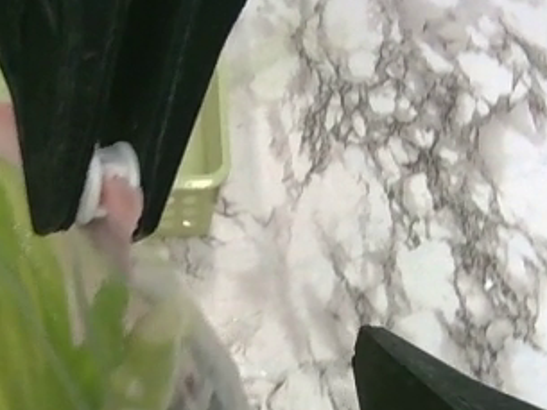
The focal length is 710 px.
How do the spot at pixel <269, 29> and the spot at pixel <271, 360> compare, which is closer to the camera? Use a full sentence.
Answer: Of the spot at pixel <269, 29> and the spot at pixel <271, 360>, the shallower in depth is the spot at pixel <271, 360>.
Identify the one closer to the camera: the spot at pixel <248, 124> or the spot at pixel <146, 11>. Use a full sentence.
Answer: Comparing the spot at pixel <248, 124> with the spot at pixel <146, 11>, the nearer to the camera is the spot at pixel <146, 11>.
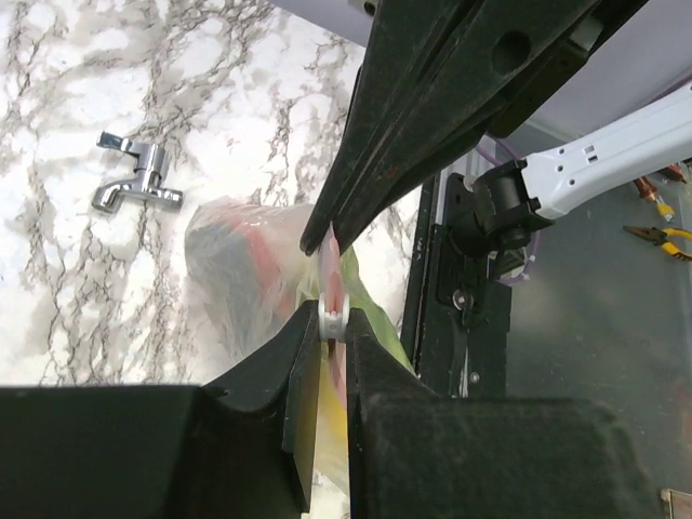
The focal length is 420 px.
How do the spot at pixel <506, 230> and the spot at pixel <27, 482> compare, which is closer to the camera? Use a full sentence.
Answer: Of the spot at pixel <506, 230> and the spot at pixel <27, 482>, the shallower in depth is the spot at pixel <27, 482>.
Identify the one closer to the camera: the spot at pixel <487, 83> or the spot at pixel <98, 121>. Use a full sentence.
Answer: Comparing the spot at pixel <487, 83> with the spot at pixel <98, 121>, the nearer to the camera is the spot at pixel <487, 83>.
